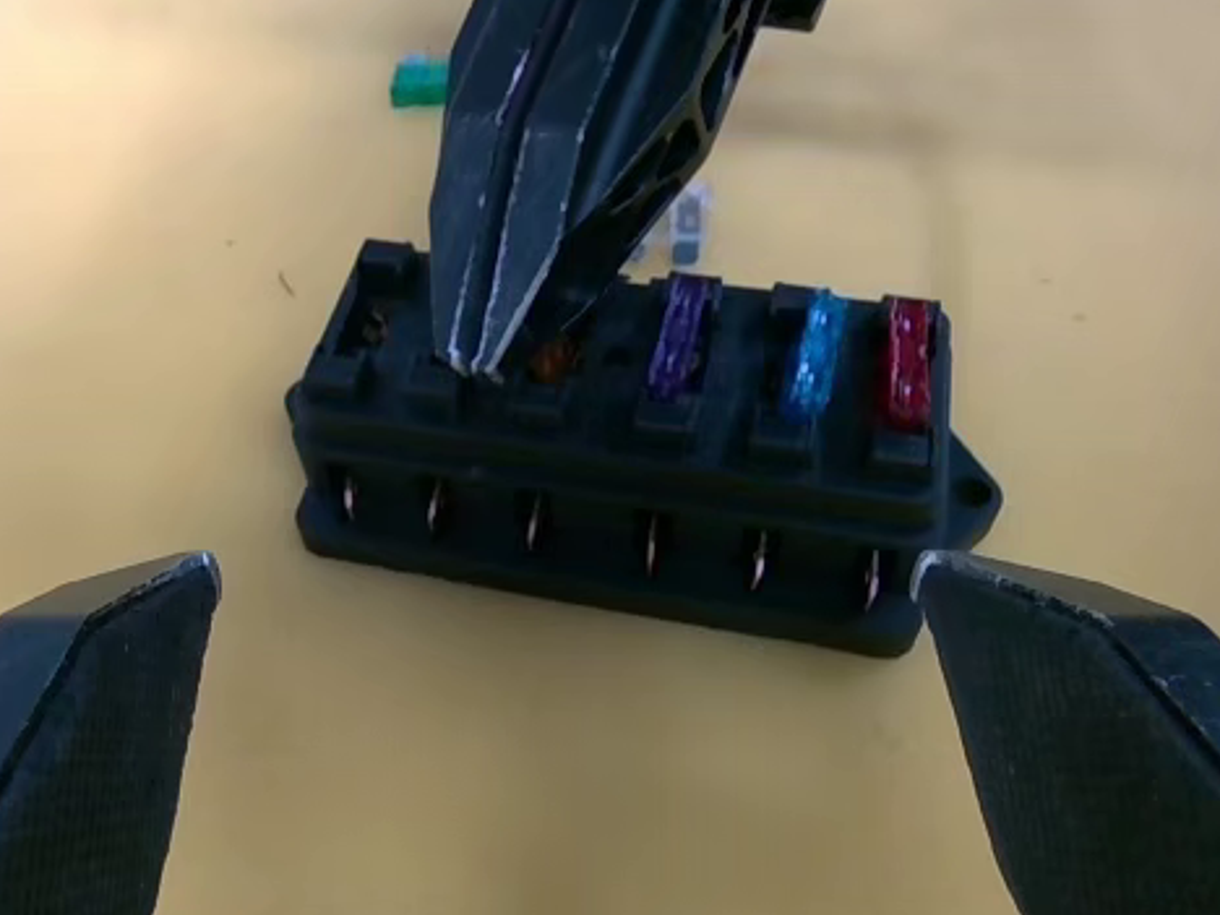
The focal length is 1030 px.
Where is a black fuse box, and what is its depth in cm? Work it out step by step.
Position in the image: (707, 509)
Edges: (304, 376), (1000, 500)
Size in the image = √((1000 − 304)² + (500 − 376)²) = 707 px
Real size ≈ 10.5 cm
Depth = focal length × real size ÷ size in the image = 1030 × 10.5 ÷ 707 = 15.3 cm
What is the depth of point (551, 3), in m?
0.11
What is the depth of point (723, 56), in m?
0.12
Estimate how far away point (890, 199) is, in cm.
19.7
